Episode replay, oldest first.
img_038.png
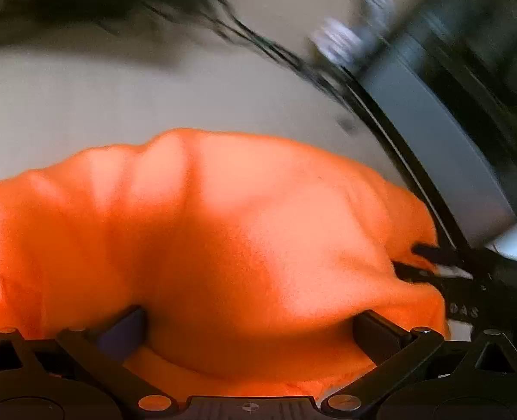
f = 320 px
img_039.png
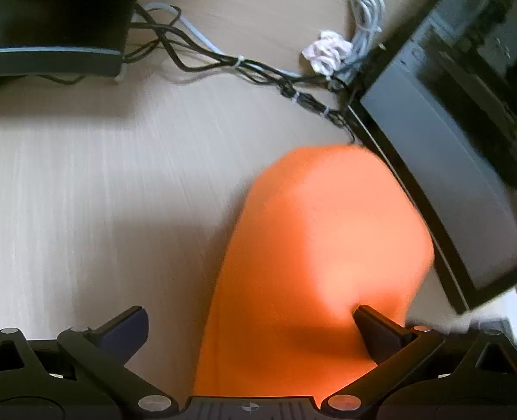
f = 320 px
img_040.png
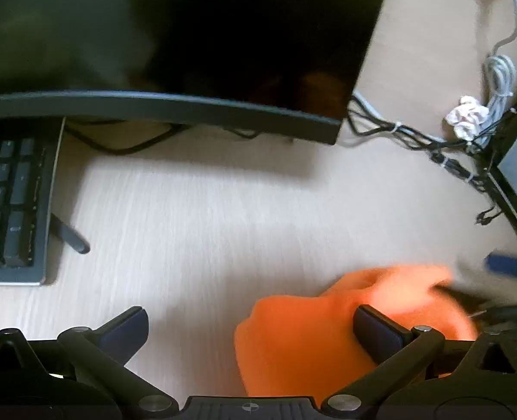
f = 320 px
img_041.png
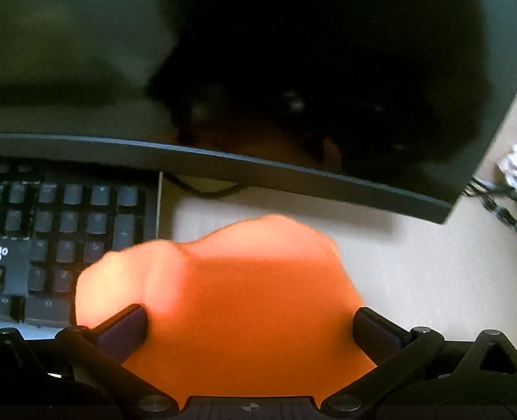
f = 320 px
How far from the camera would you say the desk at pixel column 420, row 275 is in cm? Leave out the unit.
29.4
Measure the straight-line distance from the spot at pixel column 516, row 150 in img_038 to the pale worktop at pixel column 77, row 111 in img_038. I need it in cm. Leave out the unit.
51.3
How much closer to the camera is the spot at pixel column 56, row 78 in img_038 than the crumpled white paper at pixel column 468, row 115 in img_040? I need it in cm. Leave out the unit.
20.7
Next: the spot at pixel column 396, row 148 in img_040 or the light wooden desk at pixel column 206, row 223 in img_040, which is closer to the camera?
light wooden desk at pixel column 206, row 223 in img_040
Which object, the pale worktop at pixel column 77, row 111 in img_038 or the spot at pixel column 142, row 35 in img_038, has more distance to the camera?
spot at pixel column 142, row 35 in img_038
